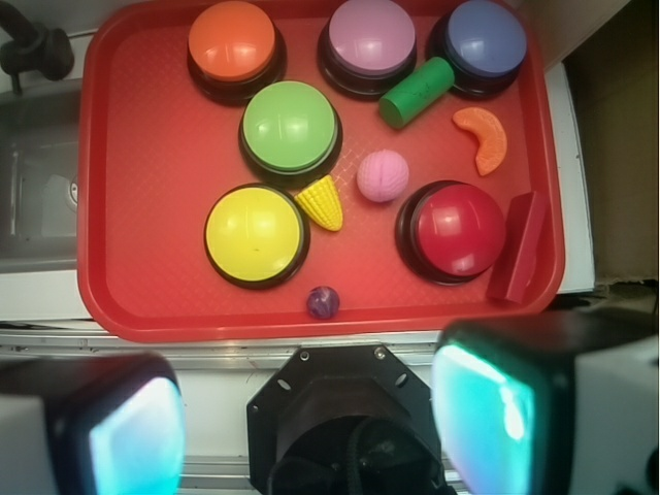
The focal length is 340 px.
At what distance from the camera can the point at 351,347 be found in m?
0.273

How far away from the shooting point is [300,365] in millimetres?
272

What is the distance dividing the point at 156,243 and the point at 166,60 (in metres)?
0.166

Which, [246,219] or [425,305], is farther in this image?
[425,305]

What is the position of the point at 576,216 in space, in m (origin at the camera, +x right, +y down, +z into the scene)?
(0.246, -0.034, 0.302)

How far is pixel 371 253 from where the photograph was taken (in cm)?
29.2

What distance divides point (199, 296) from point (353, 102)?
0.705 ft

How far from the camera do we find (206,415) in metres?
0.283

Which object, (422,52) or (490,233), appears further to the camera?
(422,52)

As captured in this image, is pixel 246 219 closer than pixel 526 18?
Yes

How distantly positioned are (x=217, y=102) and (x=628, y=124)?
1.168ft

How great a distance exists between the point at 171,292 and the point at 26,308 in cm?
13.8

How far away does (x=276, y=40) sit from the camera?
0.271 meters

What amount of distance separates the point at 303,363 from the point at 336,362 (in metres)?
0.026

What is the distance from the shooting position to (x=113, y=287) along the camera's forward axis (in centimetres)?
28.5

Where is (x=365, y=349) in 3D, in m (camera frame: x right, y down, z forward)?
(0.042, 0.078, 0.273)

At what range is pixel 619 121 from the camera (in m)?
0.269

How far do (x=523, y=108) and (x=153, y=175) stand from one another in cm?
34.0

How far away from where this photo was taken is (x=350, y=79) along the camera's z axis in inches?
11.00

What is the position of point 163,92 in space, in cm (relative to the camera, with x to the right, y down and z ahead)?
(-13.4, -14.3, 29.4)

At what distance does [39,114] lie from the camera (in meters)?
0.300
